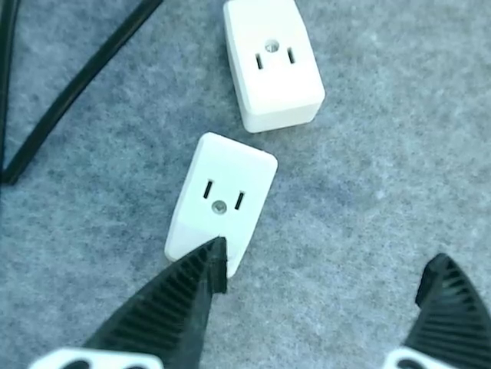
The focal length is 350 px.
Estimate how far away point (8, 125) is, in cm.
14.5
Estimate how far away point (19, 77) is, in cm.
14.7
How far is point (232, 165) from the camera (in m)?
0.130
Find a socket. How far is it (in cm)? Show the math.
Location: (222, 191)
Endpoints: (180, 192), (257, 220)
Apparent size = sqrt((257 - 180)**2 + (220 - 192)**2) = 82 px
Actual size ~ 3.1 cm
Distance from the camera = focal length * actual size / apparent size = 350 * 3.1 / 82 = 13.2 cm
